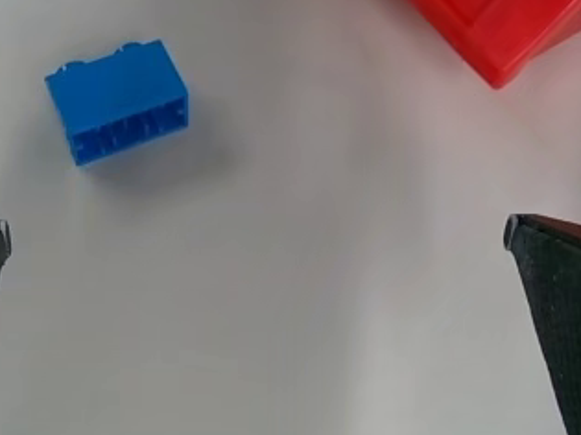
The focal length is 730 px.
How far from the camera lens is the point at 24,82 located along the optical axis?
0.669ft

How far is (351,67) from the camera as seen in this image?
0.710 ft

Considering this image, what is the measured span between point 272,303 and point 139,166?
0.170 ft

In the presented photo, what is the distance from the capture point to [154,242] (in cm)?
18.7

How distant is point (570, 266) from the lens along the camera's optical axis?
9.1 centimetres

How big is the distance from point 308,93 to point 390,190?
3.8cm

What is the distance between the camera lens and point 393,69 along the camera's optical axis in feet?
0.713

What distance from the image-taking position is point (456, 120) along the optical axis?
21.1 centimetres

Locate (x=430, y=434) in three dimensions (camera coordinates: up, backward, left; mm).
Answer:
(-50, -174, -32)

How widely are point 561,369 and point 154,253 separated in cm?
11.5

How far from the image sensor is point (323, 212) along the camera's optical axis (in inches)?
7.71

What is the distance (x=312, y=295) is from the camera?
0.186 m

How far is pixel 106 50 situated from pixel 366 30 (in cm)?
7.9

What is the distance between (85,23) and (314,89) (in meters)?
0.072

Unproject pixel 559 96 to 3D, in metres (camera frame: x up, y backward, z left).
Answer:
(0.036, -0.218, -0.078)

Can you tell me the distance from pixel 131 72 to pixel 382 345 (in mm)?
94

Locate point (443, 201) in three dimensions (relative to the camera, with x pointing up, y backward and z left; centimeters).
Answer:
(0.5, -20.0, -4.1)

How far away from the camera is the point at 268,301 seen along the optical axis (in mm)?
184
